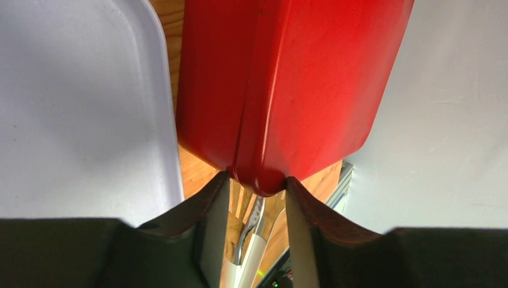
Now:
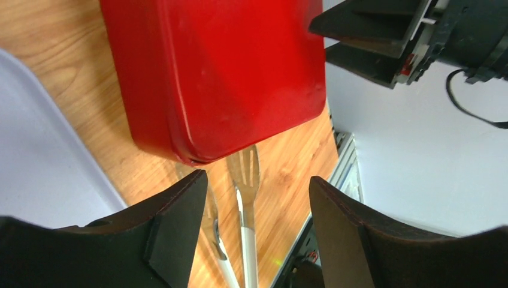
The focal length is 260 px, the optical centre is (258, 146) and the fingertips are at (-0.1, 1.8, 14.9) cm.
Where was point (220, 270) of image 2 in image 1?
[227, 273]
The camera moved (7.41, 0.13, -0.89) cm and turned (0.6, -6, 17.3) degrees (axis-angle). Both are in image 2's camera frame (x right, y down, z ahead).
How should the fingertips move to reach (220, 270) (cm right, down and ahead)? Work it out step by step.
Same point in image 1: (227, 273)
Lens distortion: small
With the camera's turn undone = (227, 273) rotated by (-0.6, 6, -17.3) degrees = (294, 276)
Disparity in x = 294 − 220 = 74 px
Pixels from centre = 294 − 258 = 36 px
Depth = (focal length × move right − pixels from centre × move ahead) / disparity = (260 × 7.41 − 36 × (-0.89)) / 74 = (1926.6 − (-32.04)) / 74 = 1958.64 / 74 = 26.5 cm
Right of the camera = (x − centre x) × depth / focal length = (220 − 258) × 26.5 / 260 = -3.9 cm
Down from the camera = (y − centre y) × depth / focal length = (270 − 146) × 26.5 / 260 = 12.6 cm
Offset = (right, down, depth) − fingertips = (-3.9, 12.6, 26.5) − (-0.1, 1.8, 14.9) = (-3.8, 10.8, 11.6) cm
Would the fingertips close on that exact spot? no
